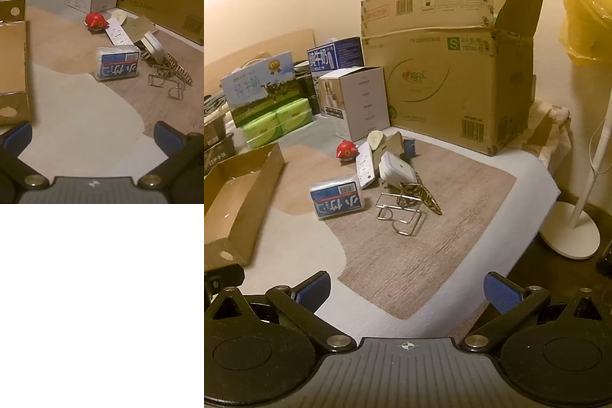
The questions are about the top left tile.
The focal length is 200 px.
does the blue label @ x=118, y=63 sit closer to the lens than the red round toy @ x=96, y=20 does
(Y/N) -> Y
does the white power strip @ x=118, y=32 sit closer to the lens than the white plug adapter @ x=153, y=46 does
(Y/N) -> N
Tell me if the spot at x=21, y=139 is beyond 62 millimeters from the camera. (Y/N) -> Y
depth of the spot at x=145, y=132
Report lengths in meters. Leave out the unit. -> 0.301
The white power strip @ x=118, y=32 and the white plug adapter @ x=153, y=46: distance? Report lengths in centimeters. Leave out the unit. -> 11.1
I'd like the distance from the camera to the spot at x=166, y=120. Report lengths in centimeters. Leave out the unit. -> 32.2
